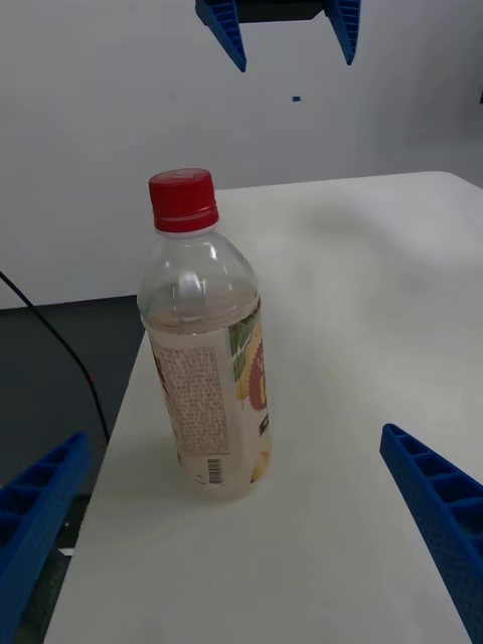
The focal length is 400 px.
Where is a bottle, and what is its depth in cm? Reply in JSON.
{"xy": [206, 342], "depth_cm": 20.1}
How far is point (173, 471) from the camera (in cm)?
29.4
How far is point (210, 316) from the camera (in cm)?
19.6
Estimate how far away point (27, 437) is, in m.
1.38
